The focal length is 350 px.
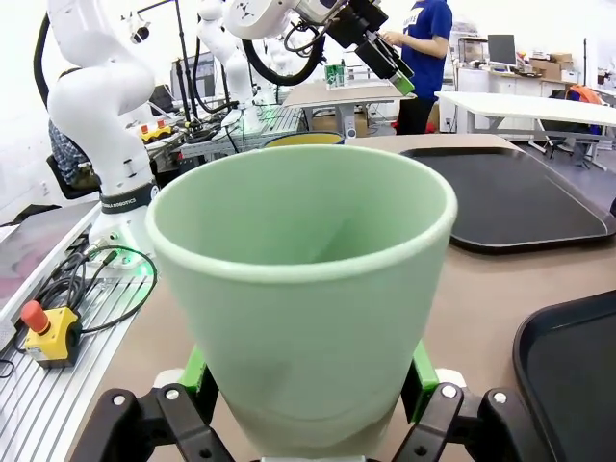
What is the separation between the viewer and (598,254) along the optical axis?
0.293 m

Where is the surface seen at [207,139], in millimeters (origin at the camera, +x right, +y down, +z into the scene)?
(-511, -498, 1647)

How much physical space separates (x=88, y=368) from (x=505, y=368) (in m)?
0.520

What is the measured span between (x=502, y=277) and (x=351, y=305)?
28.8cm

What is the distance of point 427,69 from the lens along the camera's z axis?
5.501 feet

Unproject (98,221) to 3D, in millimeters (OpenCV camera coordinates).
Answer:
(-429, -34, 618)

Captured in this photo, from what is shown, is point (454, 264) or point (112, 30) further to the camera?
point (112, 30)

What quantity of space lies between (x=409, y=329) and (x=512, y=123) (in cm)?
404.4

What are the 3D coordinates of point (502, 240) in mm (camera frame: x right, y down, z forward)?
(212, 2, 340)

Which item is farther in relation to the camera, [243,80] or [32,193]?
[32,193]

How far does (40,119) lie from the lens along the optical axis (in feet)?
7.330

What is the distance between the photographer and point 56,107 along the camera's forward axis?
43.2cm

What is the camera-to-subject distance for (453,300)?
27.6cm

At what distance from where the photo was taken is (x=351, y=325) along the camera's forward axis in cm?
6.7

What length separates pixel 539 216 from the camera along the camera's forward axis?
374 mm

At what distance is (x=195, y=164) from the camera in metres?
1.793

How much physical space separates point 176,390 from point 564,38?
15.818 feet

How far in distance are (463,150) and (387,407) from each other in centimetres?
60.2

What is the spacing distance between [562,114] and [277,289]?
1463mm

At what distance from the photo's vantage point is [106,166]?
0.551 m

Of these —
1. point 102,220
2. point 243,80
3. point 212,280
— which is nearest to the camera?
point 212,280

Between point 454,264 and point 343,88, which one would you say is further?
point 343,88

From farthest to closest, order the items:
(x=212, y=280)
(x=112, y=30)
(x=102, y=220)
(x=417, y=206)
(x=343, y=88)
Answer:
(x=343, y=88) > (x=102, y=220) > (x=112, y=30) > (x=417, y=206) > (x=212, y=280)
